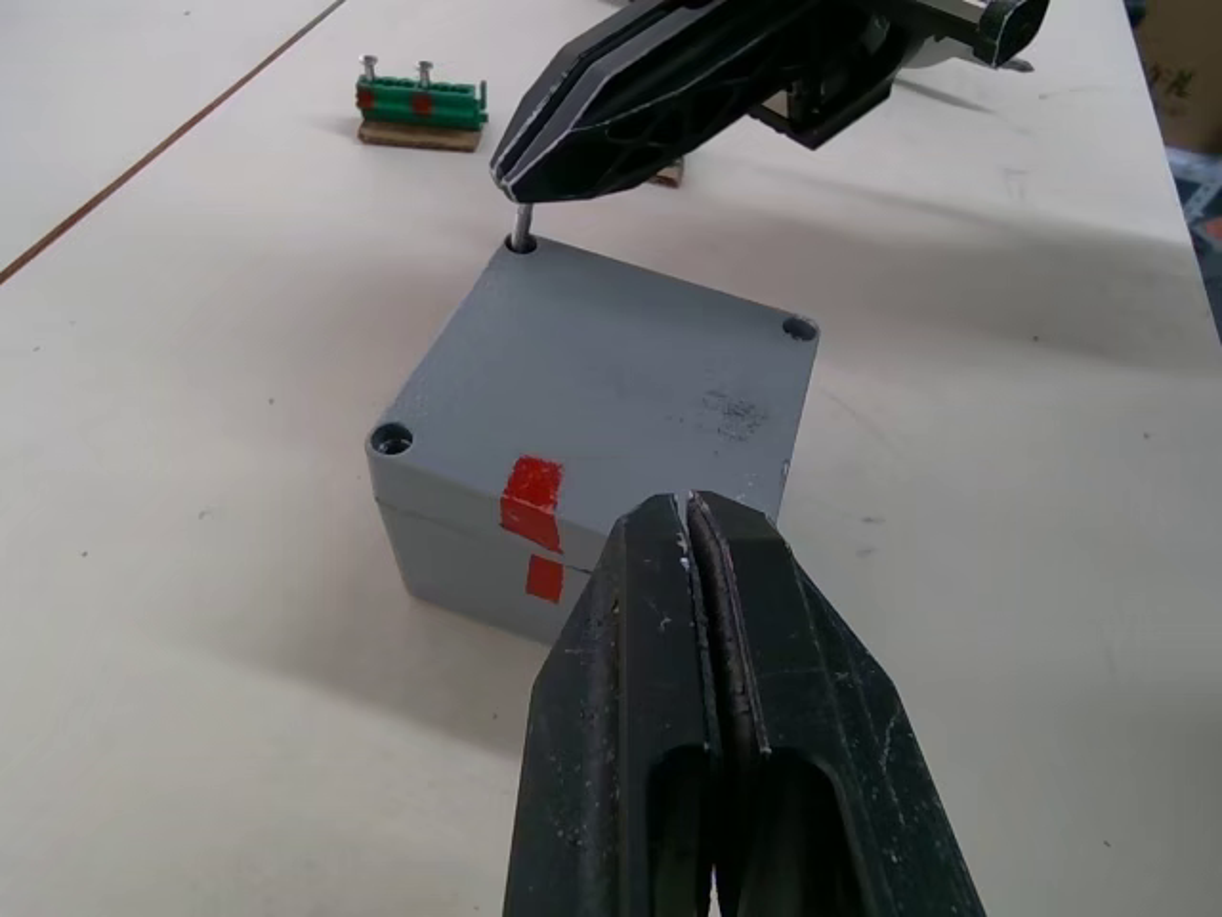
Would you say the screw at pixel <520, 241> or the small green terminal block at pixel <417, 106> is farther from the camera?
The small green terminal block.
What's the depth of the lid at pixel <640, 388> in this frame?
15.1 cm.
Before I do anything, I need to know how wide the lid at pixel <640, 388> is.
7.4 cm.
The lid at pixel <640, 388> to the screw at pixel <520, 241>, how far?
5.0 cm.
